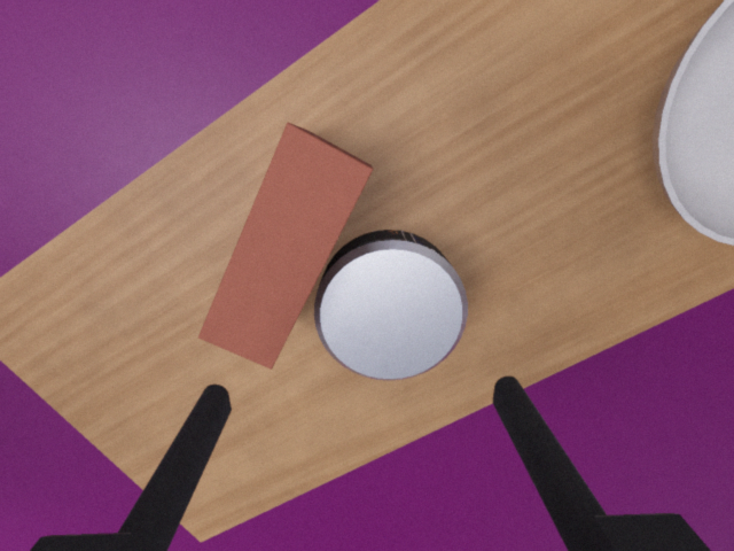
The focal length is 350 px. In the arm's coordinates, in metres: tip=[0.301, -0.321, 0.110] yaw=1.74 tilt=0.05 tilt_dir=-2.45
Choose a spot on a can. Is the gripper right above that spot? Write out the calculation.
Can: at (390, 305)
Spot straight below the gripper: (363, 322)
Error right in the picture ≈ 0.015 m
Error up in the picture ≈ 0.010 m
Picture right, in the arm's axes = (cos(yaw), sin(yaw)) = (cos(1.74), sin(1.74)) = (-0.168, 0.986)
Picture up, in the arm's axes = (-sin(yaw), cos(yaw)) = (-0.986, -0.168)
Move = error right × picture right + error up × picture up = 0.015 × (-0.168, 0.986) + 0.010 × (-0.986, -0.168) = (-0.012, 0.013) m
New position = tip + move = (0.301, -0.321) + (-0.012, 0.013) = (0.289, -0.308) m
Length of the move = √((-0.012)² + 0.013²) = 0.018 m
Lined up (within 0.02 m)? 0.018 < 0.02, so yes
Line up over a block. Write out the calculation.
Block: at (283, 245)
Spot straight below the gripper: (363, 322)
Error right in the picture ≈ -0.034 m
Error up in the picture ≈ 0.048 m
Picture right, in the arm's axes = (cos(yaw), sin(yaw)) = (cos(1.74), sin(1.74)) = (-0.168, 0.986)
Picture up, in the arm's axes = (-sin(yaw), cos(yaw)) = (-0.986, -0.168)
Move = error right × picture right + error up × picture up = -0.034 × (-0.168, 0.986) + 0.048 × (-0.986, -0.168) = (-0.042, -0.042) m
New position = tip + move = (0.301, -0.321) + (-0.042, -0.042) = (0.259, -0.363) m
Length of the move = √((-0.042)² + (-0.042)²) = 0.059 m
Lined up before moving (within 0.02 m)? 0.059 ≥ 0.02, so no
